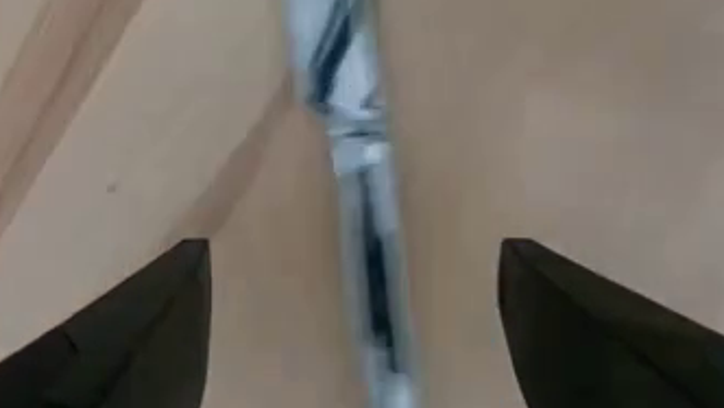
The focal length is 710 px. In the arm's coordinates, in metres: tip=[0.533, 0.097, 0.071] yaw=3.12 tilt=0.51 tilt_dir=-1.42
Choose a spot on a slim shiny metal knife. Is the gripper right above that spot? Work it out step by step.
Slim shiny metal knife: at (345, 169)
Where the gripper would land: (353, 266)
Error right in the picture ~ -0.003 m
Error up in the picture ~ 0.024 m
Picture right, in the arm's axes = (cos(yaw), sin(yaw)) = (cos(3.12), sin(3.12)) = (-1.000, 0.022)
Picture up, in the arm's axes = (-sin(yaw), cos(yaw)) = (-0.022, -1.000)
Move = error right * picture right + error up * picture up = -0.003 * (-1.000, 0.022) + 0.024 * (-0.022, -1.000) = (0.002, -0.024) m
Goal = tip + move = (0.533, 0.097) + (0.002, -0.024) = (0.535, 0.073) m
Distance to move = sqrt(0.002**2 + (-0.024)**2) = 0.024 m
Lined up (within 0.02 m)? 0.024 >= 0.02, so no
